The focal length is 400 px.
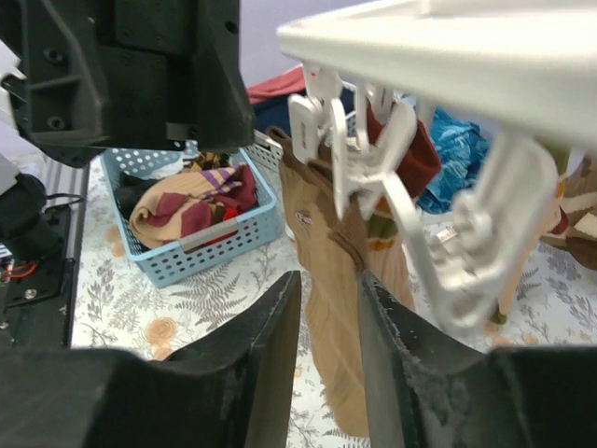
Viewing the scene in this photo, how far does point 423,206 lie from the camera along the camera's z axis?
629 mm

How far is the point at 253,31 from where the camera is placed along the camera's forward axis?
2.674 feet

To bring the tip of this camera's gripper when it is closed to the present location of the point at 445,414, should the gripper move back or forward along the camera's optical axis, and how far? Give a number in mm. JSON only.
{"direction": "back", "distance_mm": 104}

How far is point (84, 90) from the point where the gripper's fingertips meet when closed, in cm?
12.5

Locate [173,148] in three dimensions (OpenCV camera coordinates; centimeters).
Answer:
(-7.2, -4.3, 23.9)

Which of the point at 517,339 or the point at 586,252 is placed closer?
the point at 586,252

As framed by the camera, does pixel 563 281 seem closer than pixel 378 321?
No

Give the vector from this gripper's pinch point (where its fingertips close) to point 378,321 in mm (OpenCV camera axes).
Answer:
(8, 3, -56)

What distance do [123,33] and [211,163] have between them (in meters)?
0.517

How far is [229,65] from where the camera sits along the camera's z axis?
0.191m

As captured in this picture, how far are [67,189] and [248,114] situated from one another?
2.368 feet

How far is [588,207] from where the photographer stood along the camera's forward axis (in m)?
0.407

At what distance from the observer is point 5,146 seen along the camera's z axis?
0.838m

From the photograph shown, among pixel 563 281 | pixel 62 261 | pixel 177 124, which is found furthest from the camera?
pixel 62 261

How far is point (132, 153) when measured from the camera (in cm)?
74.3

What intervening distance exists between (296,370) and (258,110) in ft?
1.618

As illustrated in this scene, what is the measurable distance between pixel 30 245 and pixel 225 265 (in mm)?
287

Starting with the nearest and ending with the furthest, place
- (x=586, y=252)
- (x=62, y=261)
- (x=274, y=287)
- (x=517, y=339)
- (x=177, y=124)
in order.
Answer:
(x=274, y=287) < (x=177, y=124) < (x=586, y=252) < (x=517, y=339) < (x=62, y=261)

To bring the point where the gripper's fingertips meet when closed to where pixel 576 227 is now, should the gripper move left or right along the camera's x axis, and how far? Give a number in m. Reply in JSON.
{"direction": "right", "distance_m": 0.291}

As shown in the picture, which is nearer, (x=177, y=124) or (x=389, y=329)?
(x=389, y=329)

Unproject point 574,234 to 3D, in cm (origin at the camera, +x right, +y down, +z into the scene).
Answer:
(30.3, 1.2, 41.8)

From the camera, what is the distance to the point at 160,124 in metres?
0.229

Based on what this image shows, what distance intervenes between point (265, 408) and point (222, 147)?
5.79 inches

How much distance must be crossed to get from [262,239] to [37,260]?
0.343 meters

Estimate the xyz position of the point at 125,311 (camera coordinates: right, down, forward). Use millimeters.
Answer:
(-239, 121, 576)

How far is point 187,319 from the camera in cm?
55.7

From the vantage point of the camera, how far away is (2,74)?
0.321 m
